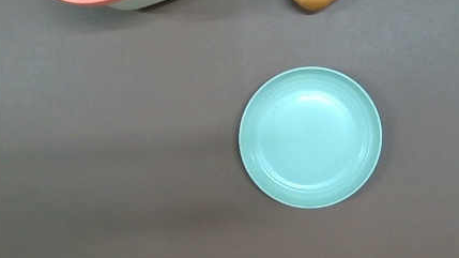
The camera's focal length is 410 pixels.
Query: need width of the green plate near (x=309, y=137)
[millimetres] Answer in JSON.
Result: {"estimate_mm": 202}
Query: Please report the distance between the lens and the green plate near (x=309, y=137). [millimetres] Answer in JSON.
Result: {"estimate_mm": 586}
